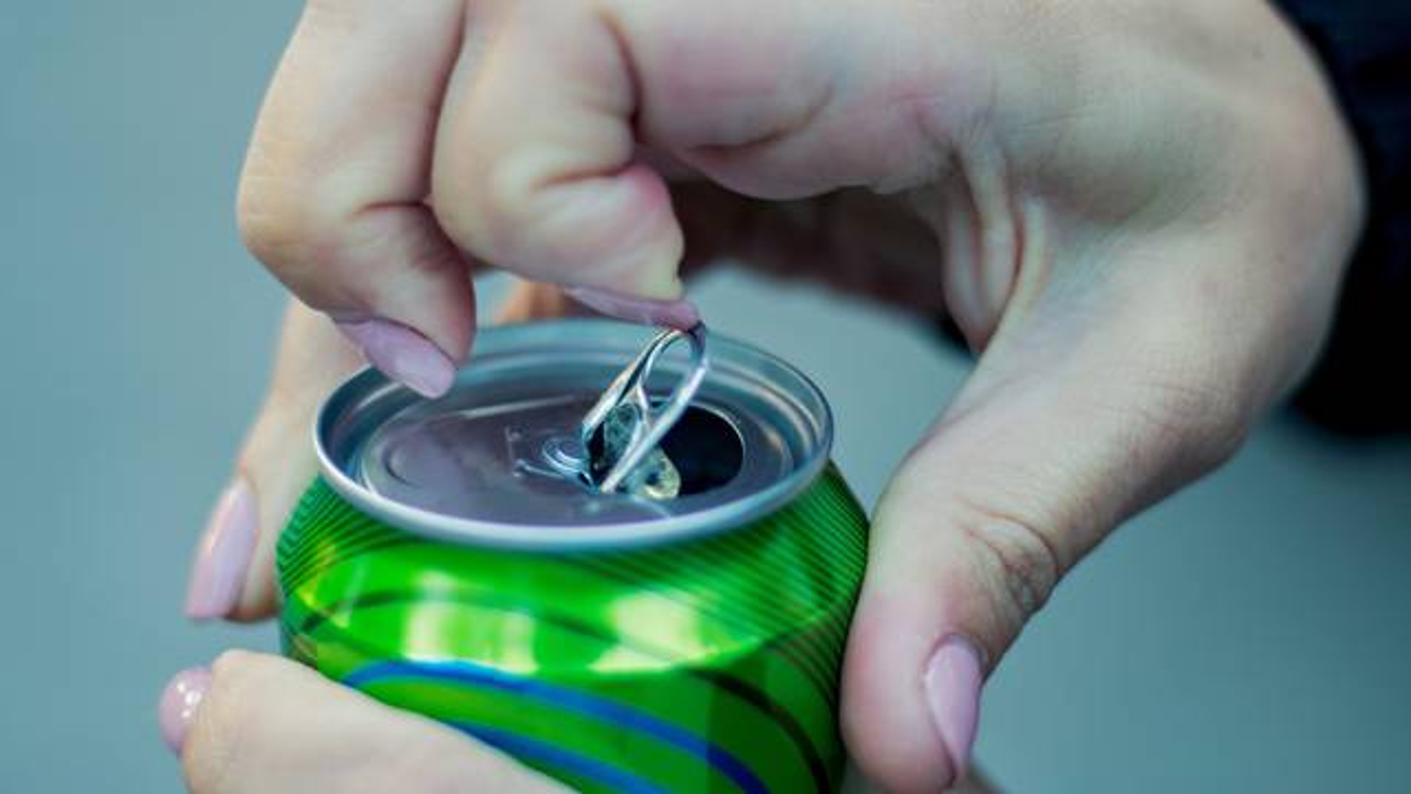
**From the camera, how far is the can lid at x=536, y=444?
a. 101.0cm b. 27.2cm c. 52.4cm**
b

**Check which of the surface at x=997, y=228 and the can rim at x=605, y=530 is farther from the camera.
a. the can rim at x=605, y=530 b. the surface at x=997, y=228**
b

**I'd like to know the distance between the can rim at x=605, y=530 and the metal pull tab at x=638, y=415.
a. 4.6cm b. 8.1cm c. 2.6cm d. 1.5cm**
c

